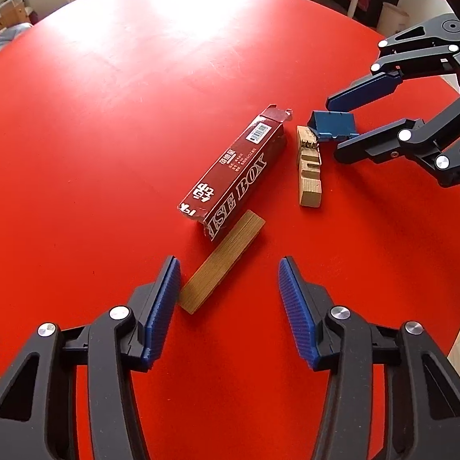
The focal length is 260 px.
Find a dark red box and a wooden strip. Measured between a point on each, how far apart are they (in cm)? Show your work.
Dark red box: pixel (221, 193), depth ≈ 12.5 cm
Wooden strip: pixel (207, 277), depth ≈ 11.7 cm
Gap across the image ≈ 4.1 cm
Depth gap = 12.5 - 11.7 = 0.8 cm
Total distance = √(gap across the image² + depth gap²) = √(4.1² + 0.8²) = 4.2 cm
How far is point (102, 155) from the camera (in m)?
0.15
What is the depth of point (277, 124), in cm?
14.5
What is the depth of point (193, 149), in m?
0.15
